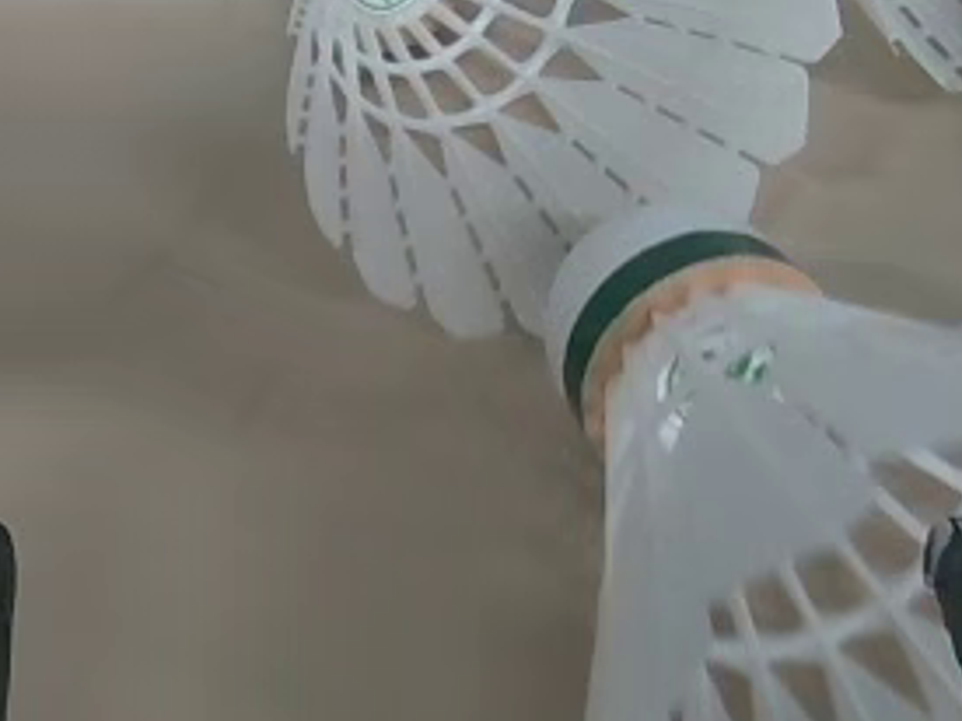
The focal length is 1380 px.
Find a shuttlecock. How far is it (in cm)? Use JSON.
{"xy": [568, 1], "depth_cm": 15.1}
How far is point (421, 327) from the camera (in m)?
0.161
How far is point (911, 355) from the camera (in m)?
0.119
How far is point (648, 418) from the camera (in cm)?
12.1
